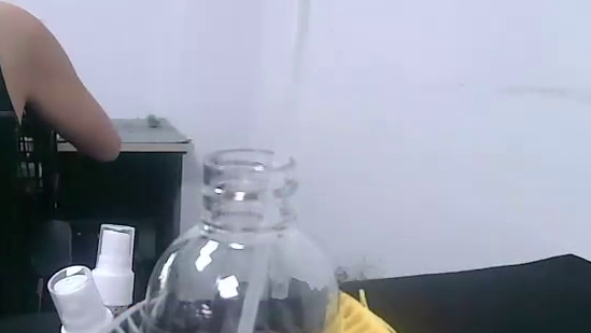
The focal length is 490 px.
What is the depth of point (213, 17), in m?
1.668
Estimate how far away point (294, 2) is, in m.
1.385
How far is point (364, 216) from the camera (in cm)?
114.7
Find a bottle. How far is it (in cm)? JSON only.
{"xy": [242, 323], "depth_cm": 9.5}
